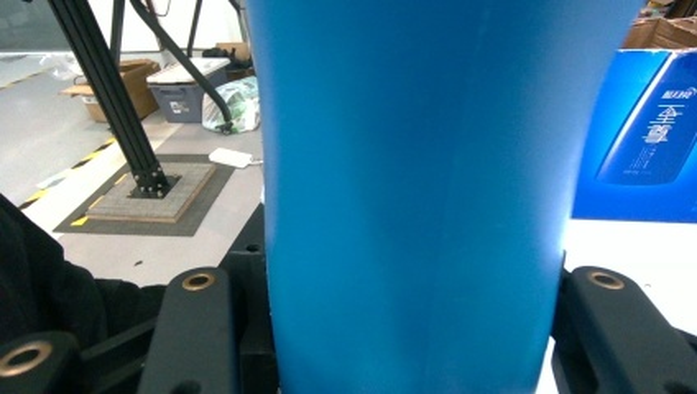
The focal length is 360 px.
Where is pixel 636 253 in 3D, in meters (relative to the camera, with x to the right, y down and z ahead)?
(0.262, 0.052, 0.321)

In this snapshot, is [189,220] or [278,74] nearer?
[278,74]

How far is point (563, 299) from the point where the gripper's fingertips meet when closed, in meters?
0.055

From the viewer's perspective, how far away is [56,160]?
203.6 cm

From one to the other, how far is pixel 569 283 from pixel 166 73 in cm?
259.9

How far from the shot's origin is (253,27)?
52 mm

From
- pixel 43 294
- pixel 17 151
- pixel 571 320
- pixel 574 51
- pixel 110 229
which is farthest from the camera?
pixel 17 151

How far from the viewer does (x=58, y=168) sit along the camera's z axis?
76.83 inches

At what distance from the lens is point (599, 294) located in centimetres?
6.7

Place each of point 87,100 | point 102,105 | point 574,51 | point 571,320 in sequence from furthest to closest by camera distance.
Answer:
point 87,100 > point 102,105 > point 571,320 > point 574,51

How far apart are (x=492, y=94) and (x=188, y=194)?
1.720m

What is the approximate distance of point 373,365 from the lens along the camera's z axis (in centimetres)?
6.1

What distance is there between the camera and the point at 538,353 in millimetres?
68

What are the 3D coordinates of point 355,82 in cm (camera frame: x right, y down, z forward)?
(0.1, -1.4, 4.5)

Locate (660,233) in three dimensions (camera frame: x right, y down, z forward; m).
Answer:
(0.299, 0.036, 0.340)

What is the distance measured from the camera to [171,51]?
6.077ft

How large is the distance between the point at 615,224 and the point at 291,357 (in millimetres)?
397

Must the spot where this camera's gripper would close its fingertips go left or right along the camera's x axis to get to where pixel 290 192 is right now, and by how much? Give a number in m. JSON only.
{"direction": "left", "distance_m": 0.018}

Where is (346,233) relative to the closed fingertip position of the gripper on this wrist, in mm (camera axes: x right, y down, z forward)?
(-9, -1, -58)

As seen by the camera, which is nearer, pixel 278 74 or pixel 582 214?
pixel 278 74

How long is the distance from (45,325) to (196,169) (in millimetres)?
1537

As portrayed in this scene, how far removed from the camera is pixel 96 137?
2256 mm

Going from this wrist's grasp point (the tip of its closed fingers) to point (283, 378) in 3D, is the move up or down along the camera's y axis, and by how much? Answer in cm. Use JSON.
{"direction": "down", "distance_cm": 3.2}

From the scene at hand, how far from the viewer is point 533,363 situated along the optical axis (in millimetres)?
68

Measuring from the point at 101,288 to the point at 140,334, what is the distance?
15.81 inches

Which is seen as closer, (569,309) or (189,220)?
(569,309)

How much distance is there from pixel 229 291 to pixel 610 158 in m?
0.358
